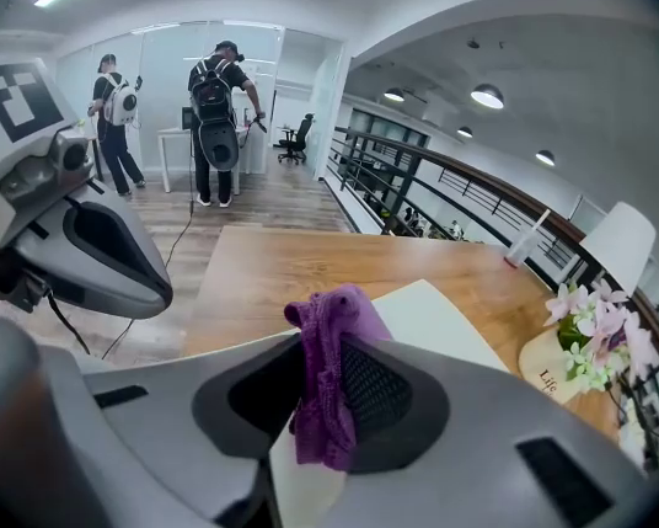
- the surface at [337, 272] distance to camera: 12 in
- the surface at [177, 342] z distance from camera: 31 in
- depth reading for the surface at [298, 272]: 11 in
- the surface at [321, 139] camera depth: 113 in
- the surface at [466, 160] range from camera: 179 in
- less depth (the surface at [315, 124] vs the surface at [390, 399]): the surface at [390, 399]
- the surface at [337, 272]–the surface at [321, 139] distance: 134 in
